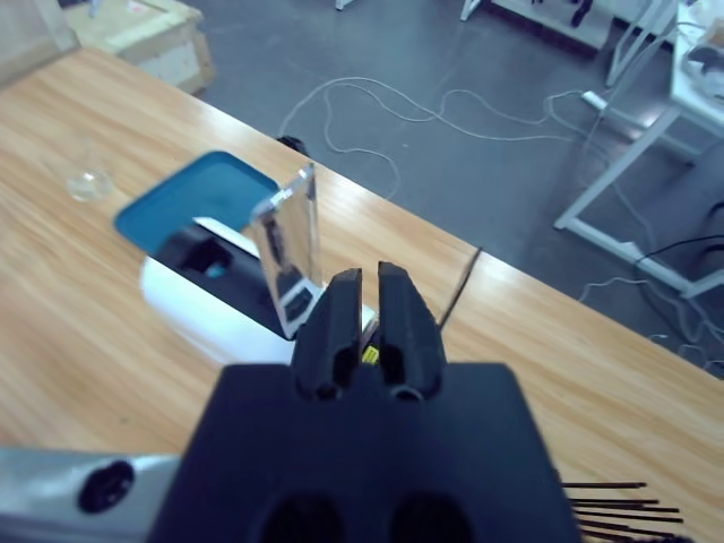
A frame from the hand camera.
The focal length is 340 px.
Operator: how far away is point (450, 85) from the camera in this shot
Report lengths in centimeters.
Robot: Point (450, 85) sits about 221.2 centimeters away.
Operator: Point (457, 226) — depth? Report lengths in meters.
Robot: The camera is 1.643 meters from point (457, 226).
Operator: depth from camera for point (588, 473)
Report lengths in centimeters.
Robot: About 46.2 centimeters.
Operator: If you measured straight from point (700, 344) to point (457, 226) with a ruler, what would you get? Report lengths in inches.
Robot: roughly 48.6 inches
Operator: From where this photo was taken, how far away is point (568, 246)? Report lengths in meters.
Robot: The depth is 1.680 meters.
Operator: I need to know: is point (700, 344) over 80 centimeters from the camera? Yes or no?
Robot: Yes
